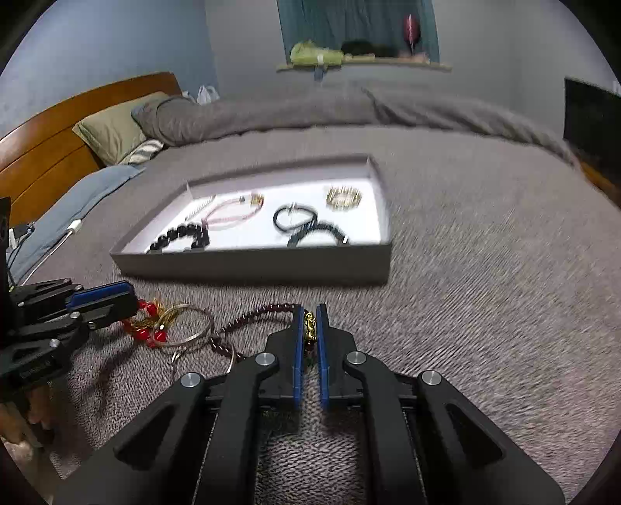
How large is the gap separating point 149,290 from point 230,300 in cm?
9.8

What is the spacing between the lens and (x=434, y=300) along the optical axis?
0.460 ft

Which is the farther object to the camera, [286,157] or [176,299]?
[286,157]

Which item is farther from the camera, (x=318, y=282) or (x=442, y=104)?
(x=442, y=104)

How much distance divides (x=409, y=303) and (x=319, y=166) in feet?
0.748

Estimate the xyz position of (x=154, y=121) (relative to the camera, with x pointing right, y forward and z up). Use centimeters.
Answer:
(-73.8, 84.0, 63.8)

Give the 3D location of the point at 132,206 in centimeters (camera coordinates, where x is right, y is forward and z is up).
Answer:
(-39.5, 42.3, 10.9)

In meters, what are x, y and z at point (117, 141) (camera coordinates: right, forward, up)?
(-0.907, 0.771, 0.540)

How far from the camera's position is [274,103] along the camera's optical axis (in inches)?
28.71

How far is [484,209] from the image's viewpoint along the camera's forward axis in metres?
0.214

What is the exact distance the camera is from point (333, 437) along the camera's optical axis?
0.280 ft

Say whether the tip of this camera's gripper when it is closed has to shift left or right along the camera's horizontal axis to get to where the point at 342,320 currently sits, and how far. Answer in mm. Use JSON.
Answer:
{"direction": "right", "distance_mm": 21}

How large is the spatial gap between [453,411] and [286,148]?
553 mm

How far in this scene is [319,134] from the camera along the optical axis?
58.1cm

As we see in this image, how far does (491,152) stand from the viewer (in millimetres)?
381

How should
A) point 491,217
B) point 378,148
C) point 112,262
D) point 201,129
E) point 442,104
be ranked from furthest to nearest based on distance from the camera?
point 201,129 → point 442,104 → point 378,148 → point 112,262 → point 491,217

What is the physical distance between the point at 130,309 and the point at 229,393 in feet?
0.382

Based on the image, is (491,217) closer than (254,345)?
No

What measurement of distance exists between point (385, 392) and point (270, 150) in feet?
1.809

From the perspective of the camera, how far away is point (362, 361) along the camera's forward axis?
0.077 m

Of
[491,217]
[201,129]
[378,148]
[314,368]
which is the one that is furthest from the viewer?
[201,129]

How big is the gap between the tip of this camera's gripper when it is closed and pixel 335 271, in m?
0.047

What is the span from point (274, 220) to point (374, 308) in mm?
151

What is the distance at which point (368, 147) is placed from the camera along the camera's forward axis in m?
0.434

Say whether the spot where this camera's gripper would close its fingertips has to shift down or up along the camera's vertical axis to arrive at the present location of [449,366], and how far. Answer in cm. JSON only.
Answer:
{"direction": "down", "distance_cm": 2.2}

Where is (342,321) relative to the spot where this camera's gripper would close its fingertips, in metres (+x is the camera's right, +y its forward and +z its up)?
(0.020, 0.015, -0.005)

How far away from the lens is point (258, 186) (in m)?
0.335
